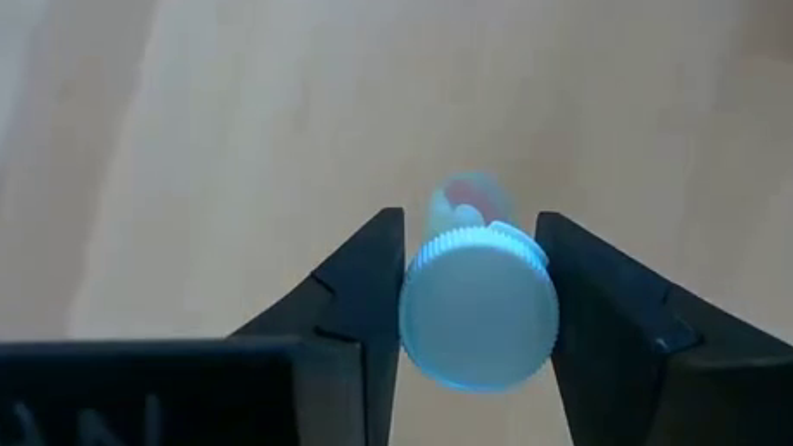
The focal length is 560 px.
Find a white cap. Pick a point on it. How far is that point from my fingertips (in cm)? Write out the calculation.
Where the fingertips would meet: pixel (478, 241), depth ≈ 11.0 cm
White cap: pixel (477, 303), depth ≈ 8.9 cm
Ahead = object depth - fingertip depth = 8.9 - 11.0 = -2.1 cm
Right of the fingertips ≈ -0.2 cm
Down from the fingertips ≈ 0.7 cm
Straight-line distance = sqrt(ahead^2 + right^2 + down^2) = sqrt((-2.1)^2 + (-0.2)^2 + 0.7^2) = 2.2 cm
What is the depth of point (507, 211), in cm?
22.8
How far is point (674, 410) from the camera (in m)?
0.060
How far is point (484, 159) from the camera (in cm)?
22.9
